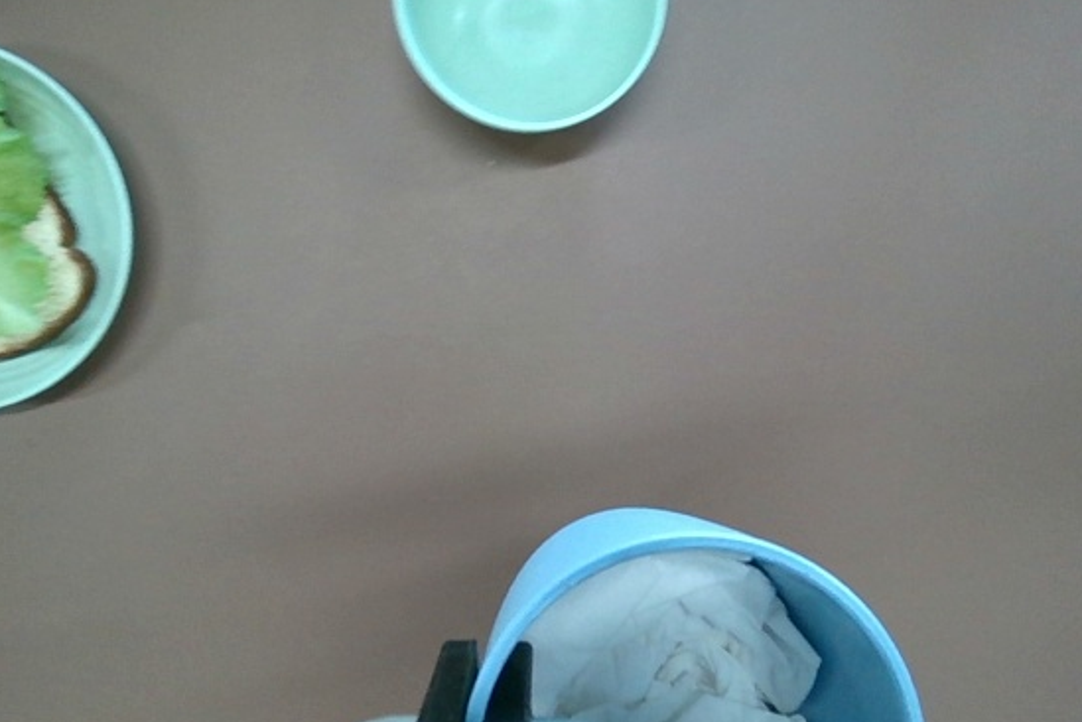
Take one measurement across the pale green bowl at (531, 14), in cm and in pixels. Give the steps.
True size: about 13.3 cm
Edge pixels: (397, 23), (663, 23)
Size in the image = 663 - 397 = 266 px
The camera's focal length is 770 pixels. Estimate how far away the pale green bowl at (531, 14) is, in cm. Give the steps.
Depth = focal length * true size / size in the image = 770 * 13.3 / 266 = 38.5 cm
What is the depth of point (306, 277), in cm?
43.7
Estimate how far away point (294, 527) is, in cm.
45.1
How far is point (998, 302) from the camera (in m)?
0.454
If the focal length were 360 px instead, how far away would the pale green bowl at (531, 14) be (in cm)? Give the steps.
Depth = focal length * true size / size in the image = 360 * 13.3 / 266 = 18.0 cm
